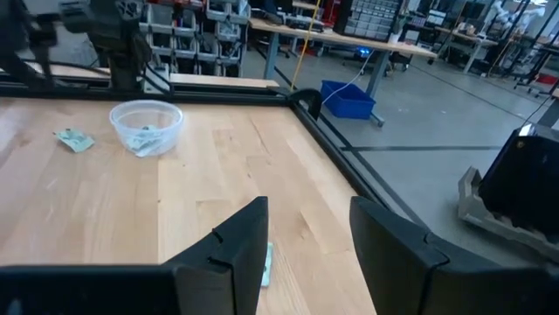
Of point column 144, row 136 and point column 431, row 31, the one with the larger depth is point column 431, row 31.
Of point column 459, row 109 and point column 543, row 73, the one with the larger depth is point column 543, row 73.
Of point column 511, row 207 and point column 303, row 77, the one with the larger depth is point column 303, row 77.
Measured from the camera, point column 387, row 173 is 2.2m away.
